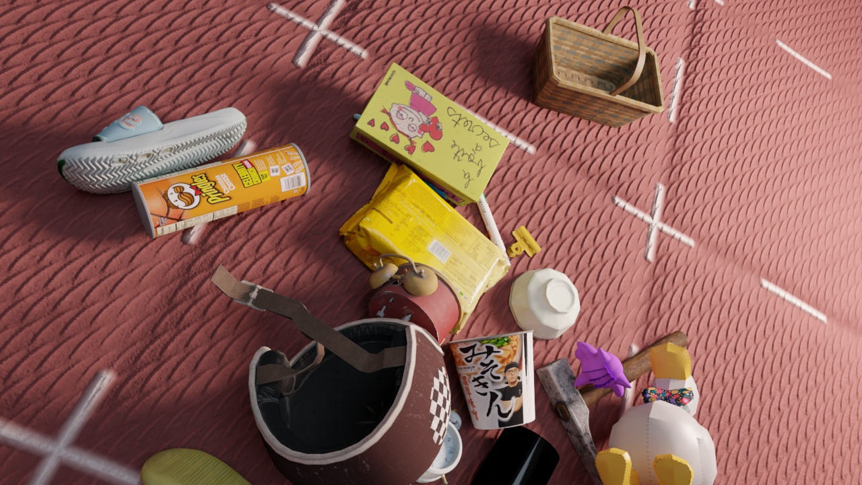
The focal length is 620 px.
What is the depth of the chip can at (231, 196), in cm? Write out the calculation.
Edge pixels: (138, 212), (307, 163)
Actual size across the line of sight: about 23.6 cm
Size in pixels = sqrt((307 - 138)^2 + (212 - 163)^2) = 176 px
Distance from the camera = focal length * actual size / size in pixels = 620 * 23.6 / 176 = 83.1 cm
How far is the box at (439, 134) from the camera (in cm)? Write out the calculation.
Edge pixels: (369, 99), (491, 177)
Actual size across the line of sight: about 22.6 cm
Size in pixels = sqrt((491 - 369)^2 + (177 - 99)^2) = 145 px
Distance from the camera = focal length * actual size / size in pixels = 620 * 22.6 / 145 = 96.6 cm
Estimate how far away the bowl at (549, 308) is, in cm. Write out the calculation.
Edge pixels: (508, 303), (580, 303)
Actual size across the line of sight: about 11.4 cm
Size in pixels = 580 - 508 = 72 px
Distance from the camera = focal length * actual size / size in pixels = 620 * 11.4 / 72 = 98.2 cm
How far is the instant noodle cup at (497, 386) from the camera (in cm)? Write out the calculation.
Edge pixels: (494, 335), (494, 429)
Actual size across the line of sight: about 13.2 cm
Size in pixels = 429 - 335 = 94 px
Distance from the camera = focal length * actual size / size in pixels = 620 * 13.2 / 94 = 87.1 cm
